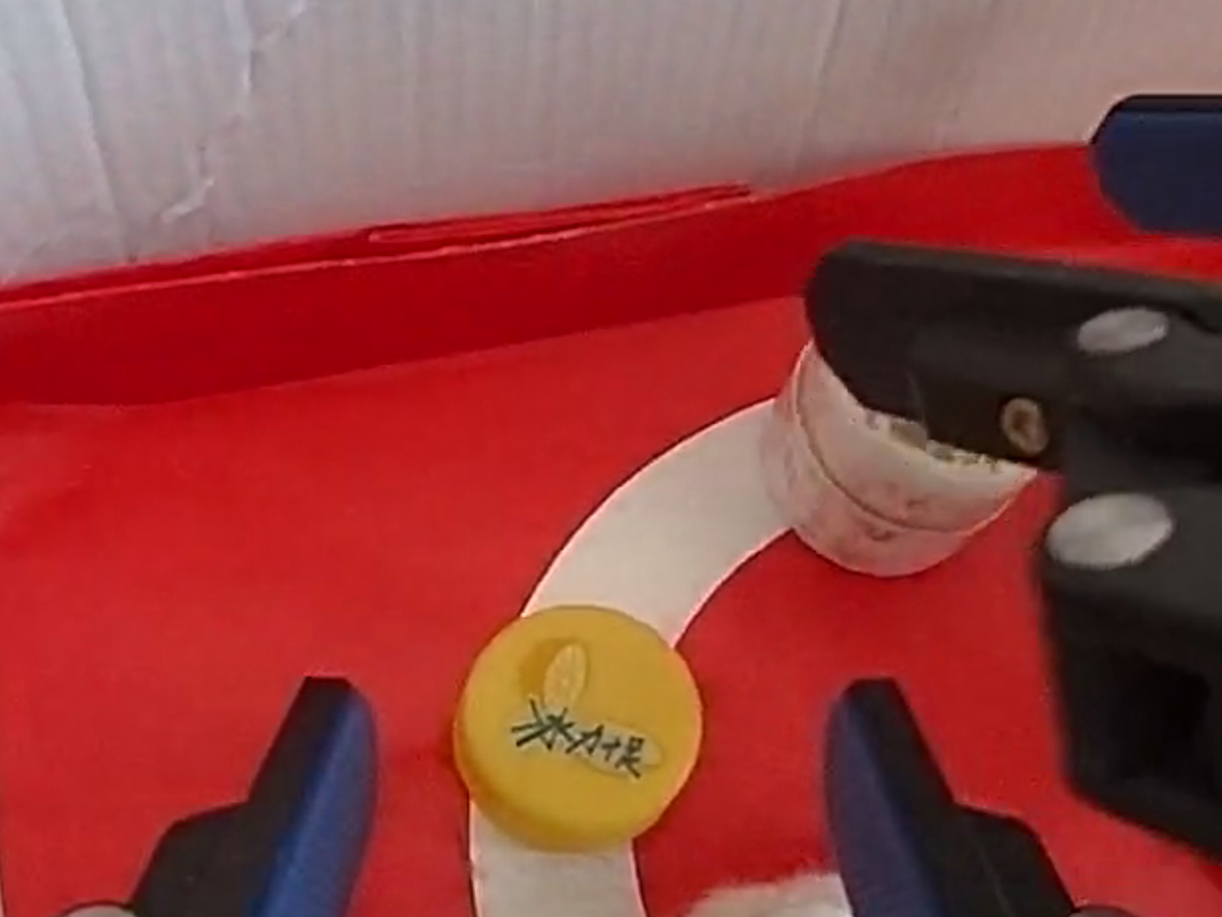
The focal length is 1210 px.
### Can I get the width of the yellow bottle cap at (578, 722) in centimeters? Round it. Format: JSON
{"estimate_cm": 3}

